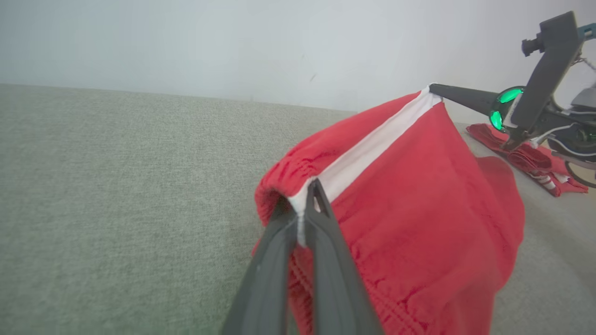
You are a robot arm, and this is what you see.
depth reading for the spot at pixel column 517, row 68:
25 inches
dist the spot at pixel column 324, row 119 to the spot at pixel column 184, row 77:
10 inches
measured depth of the spot at pixel column 127, row 203:
5 inches
sensor-to-spot at pixel column 131, row 119 distance:
8 inches
